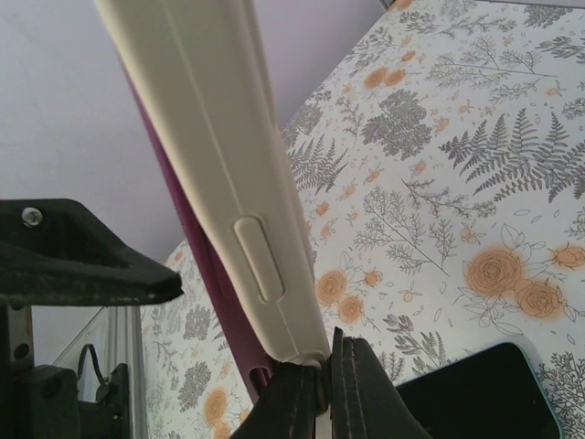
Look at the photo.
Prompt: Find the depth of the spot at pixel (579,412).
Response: The depth is 22.7cm.

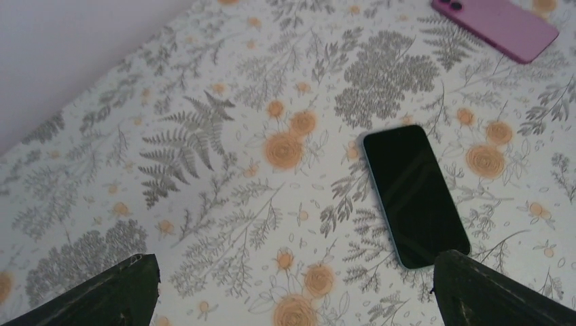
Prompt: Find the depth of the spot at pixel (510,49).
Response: The depth is 35.7cm.

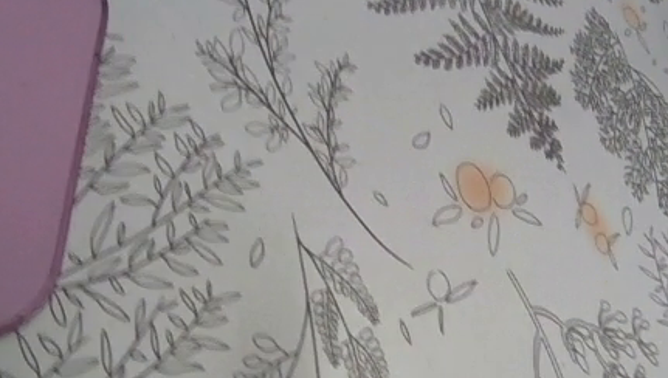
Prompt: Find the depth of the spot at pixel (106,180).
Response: The depth is 12.0cm.

